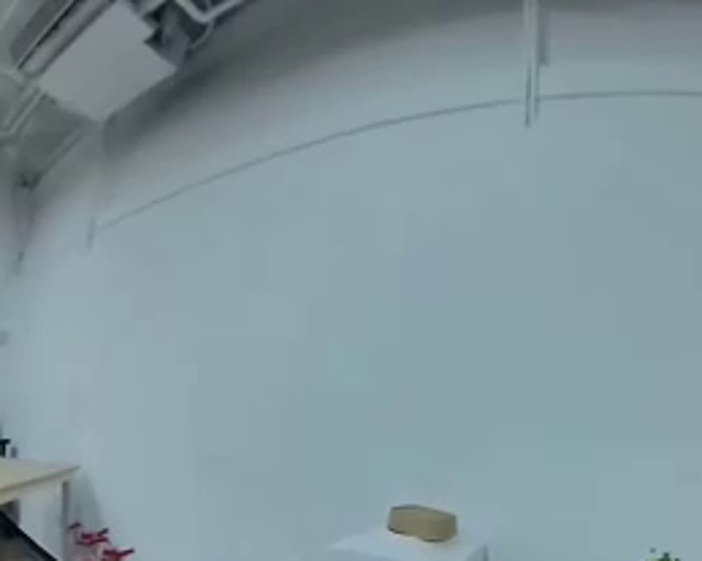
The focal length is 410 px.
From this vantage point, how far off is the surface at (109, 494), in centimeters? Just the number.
182.7
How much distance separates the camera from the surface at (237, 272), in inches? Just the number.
66.5
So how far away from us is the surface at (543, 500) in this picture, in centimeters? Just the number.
81.2
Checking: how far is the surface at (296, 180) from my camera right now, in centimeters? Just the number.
168.1
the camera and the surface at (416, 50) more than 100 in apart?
No.
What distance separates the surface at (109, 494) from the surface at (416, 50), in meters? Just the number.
2.389
